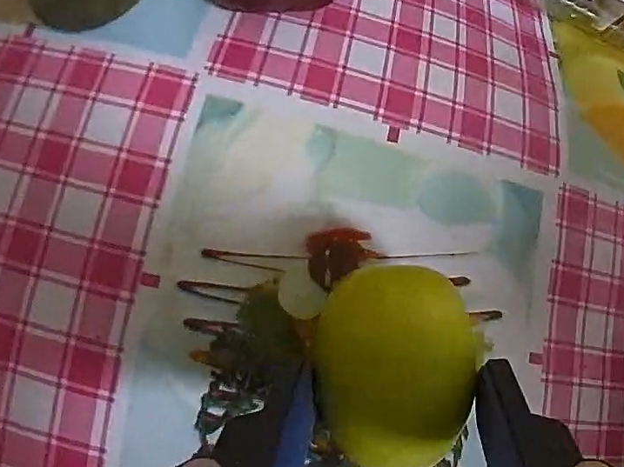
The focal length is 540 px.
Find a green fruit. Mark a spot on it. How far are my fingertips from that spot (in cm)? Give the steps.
Where the fingertips would meet: at (387, 368), depth ≈ 13.1 cm
Green fruit: at (397, 350), depth ≈ 10.6 cm
Forward = object depth - fingertip depth = 10.6 - 13.1 = -2.5 cm
Right of the fingertips ≈ 0.2 cm
Down from the fingertips ≈ -1.0 cm
Distance = √(forward² + right² + down²) = √((-2.5)² + 0.2² + (-1.0)²) = 2.7 cm
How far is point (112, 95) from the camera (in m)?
0.134
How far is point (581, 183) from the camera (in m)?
0.182
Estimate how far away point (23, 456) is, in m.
0.100
